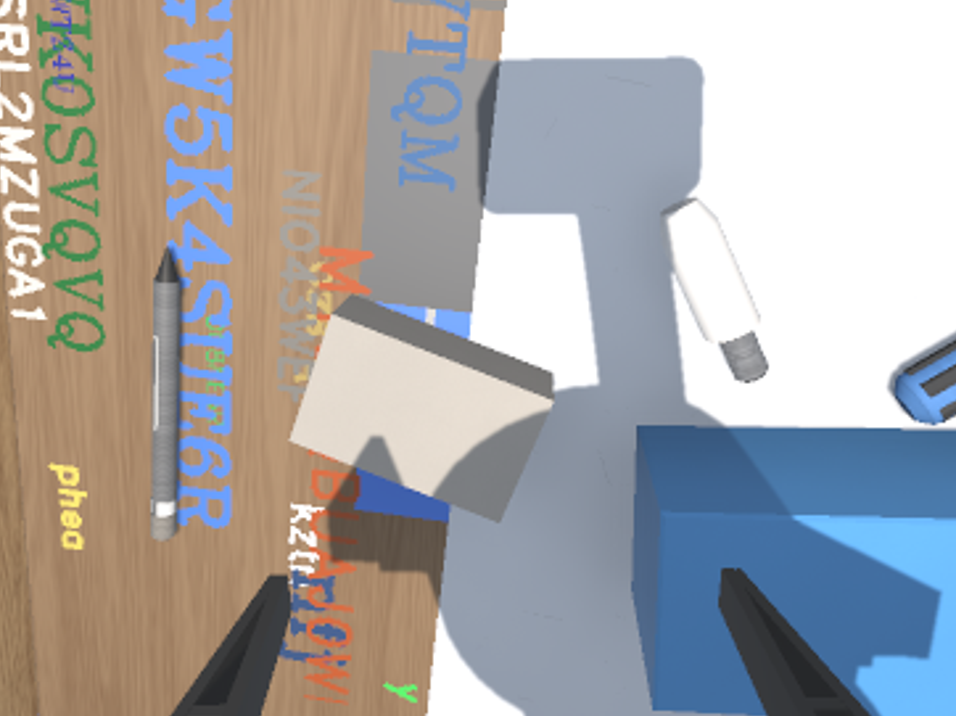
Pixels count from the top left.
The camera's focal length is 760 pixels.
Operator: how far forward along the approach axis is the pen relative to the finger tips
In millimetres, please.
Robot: ~99 mm
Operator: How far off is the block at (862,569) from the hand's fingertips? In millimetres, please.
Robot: ~92 mm
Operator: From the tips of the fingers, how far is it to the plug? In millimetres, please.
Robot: ~98 mm
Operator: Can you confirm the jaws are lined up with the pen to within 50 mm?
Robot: No
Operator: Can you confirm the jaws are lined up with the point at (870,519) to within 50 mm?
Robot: No
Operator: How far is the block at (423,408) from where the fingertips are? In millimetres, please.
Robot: ~80 mm
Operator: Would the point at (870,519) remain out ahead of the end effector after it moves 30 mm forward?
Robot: Yes
